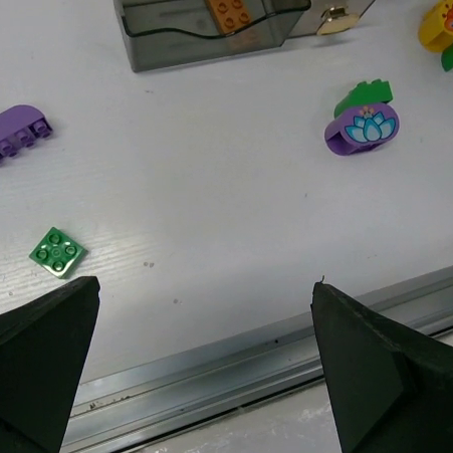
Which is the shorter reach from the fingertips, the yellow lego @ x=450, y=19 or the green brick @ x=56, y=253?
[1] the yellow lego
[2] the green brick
[2] the green brick

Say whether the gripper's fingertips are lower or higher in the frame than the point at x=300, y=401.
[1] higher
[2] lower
[1] higher

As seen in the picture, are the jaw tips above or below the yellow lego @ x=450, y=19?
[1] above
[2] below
[2] below

